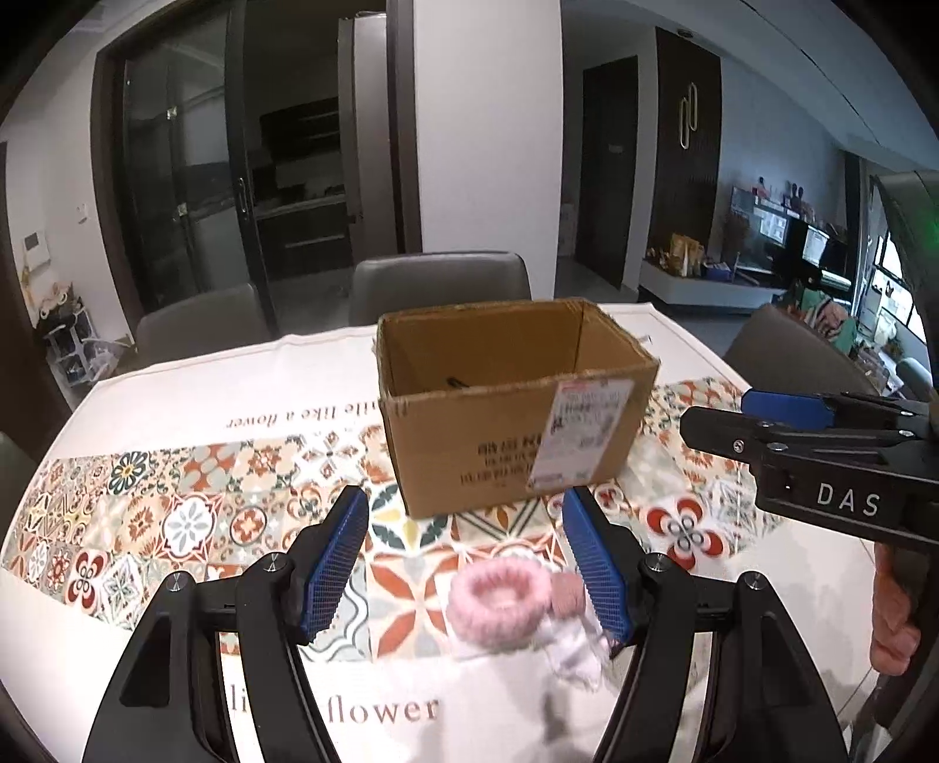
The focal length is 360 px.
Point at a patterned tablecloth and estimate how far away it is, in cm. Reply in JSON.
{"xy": [176, 523], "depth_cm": 31.1}
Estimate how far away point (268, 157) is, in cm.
251.6
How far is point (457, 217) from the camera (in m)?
1.318
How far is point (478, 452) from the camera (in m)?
0.289
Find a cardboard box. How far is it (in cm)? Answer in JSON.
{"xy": [516, 405], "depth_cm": 26.7}
